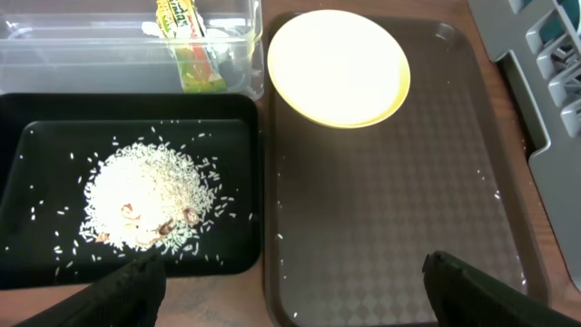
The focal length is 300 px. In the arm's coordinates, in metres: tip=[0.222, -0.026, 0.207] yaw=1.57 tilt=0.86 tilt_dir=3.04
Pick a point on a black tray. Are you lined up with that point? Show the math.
Black tray: pixel (27, 136)
Spot straight below the gripper: (264, 281)
Error right in the image ≈ -0.266 m
Error up in the image ≈ 0.143 m
Image right, in the arm's axes = (cos(yaw), sin(yaw)) = (cos(1.57), sin(1.57)) = (0.001, 1.000)
Image up, in the arm's axes = (-sin(yaw), cos(yaw)) = (-1.000, 0.001)
Move = error right × image right + error up × image up = -0.266 × (0.001, 1.000) + 0.143 × (-1.000, 0.001) = (-0.143, -0.266) m
Goal = tip + move = (0.222, -0.026) + (-0.143, -0.266) = (0.079, -0.292) m
Distance to move = √((-0.143)² + (-0.266)²) = 0.302 m
Lined up (within 0.02 m)? 0.302 ≥ 0.02, so no
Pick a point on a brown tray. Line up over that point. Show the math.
Brown tray: pixel (390, 209)
Spot straight below the gripper: (264, 281)
Error right in the image ≈ 0.140 m
Error up in the image ≈ 0.078 m
Image right, in the arm's axes = (cos(yaw), sin(yaw)) = (cos(1.57), sin(1.57)) = (0.001, 1.000)
Image up, in the arm's axes = (-sin(yaw), cos(yaw)) = (-1.000, 0.001)
Move = error right × image right + error up × image up = 0.140 × (0.001, 1.000) + 0.078 × (-1.000, 0.001) = (-0.078, 0.140) m
Goal = tip + move = (0.222, -0.026) + (-0.078, 0.140) = (0.144, 0.114) m
Distance to move = √((-0.078)² + 0.140²) = 0.160 m
Lined up before moving (within 0.02 m)? 0.160 ≥ 0.02, so no
